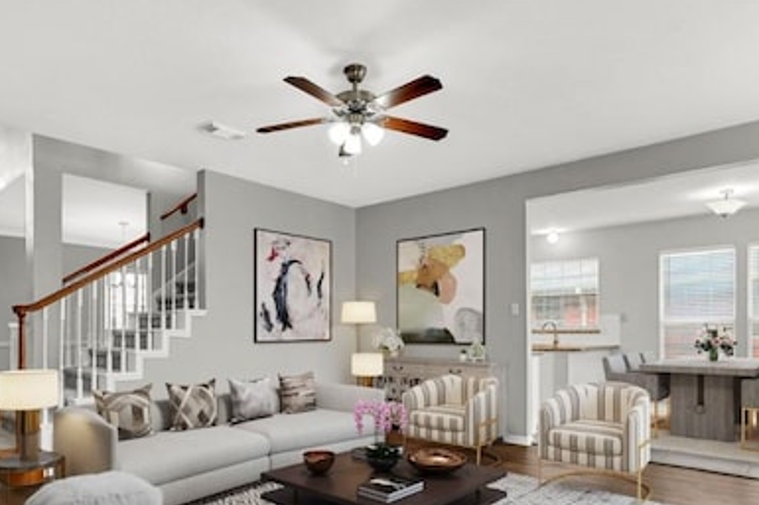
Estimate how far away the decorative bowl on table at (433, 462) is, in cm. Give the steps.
Opposite edges: (408, 461), (465, 461)
True size ≈ 35.0 cm
Apparent size = 465 - 408 = 57 px
Focal length ≈ 550 px
Depth = focal length · true size / apparent size = 550 · 35.0 / 57 = 337.7 cm
